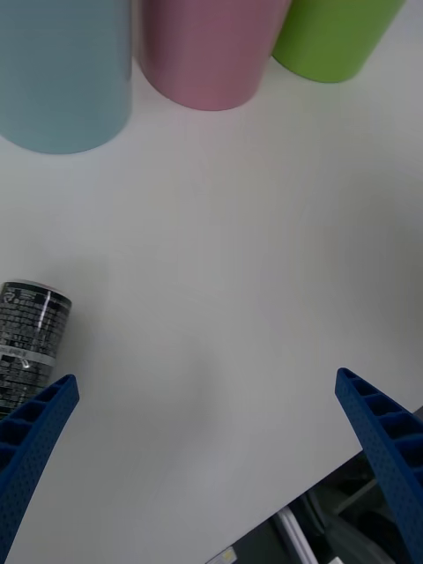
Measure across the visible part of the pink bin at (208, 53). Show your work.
True size ≈ 14.1 cm
Opposite edges: (139, 55), (269, 55)
Size in pixels = 269 − 139 = 130 px
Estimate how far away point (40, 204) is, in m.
0.314
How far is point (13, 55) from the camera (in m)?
0.237
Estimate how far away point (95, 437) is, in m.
0.249
